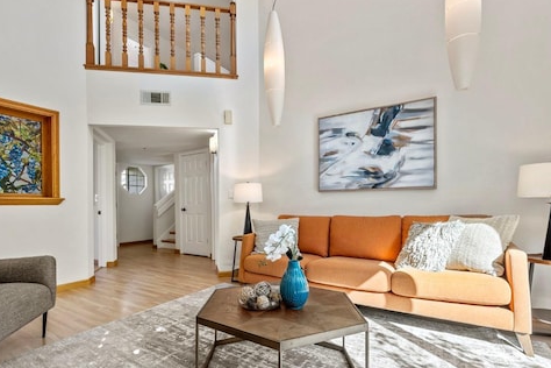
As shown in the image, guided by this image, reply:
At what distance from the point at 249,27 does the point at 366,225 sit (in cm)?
321

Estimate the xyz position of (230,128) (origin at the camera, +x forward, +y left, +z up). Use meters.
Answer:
(4.62, 0.63, 0.75)

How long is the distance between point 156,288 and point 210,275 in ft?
2.91

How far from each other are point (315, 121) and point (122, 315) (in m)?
3.10

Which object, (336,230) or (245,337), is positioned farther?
(336,230)

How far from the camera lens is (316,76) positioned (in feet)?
14.3

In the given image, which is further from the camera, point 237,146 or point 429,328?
point 237,146

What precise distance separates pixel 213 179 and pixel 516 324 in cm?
395

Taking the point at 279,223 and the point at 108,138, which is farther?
the point at 108,138

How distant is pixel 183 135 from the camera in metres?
4.95

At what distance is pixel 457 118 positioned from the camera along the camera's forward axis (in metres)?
3.50

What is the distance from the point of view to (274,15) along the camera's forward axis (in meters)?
2.59

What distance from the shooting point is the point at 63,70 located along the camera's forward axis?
3756mm

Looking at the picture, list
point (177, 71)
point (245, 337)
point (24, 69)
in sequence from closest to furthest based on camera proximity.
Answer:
point (245, 337)
point (24, 69)
point (177, 71)

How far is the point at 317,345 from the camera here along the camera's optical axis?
2.27 m

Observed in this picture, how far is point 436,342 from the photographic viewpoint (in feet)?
7.95

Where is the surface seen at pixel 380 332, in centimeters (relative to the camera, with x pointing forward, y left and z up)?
(259, -80, -114)

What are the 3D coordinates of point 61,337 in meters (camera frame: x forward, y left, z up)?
(2.34, 1.64, -1.17)

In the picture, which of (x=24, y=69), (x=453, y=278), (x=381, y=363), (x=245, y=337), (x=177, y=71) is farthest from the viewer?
(x=177, y=71)

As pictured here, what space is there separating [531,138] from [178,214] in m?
5.27

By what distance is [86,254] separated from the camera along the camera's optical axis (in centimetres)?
388

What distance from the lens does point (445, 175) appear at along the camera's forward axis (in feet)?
11.6

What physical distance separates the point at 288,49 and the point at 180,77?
1483 millimetres
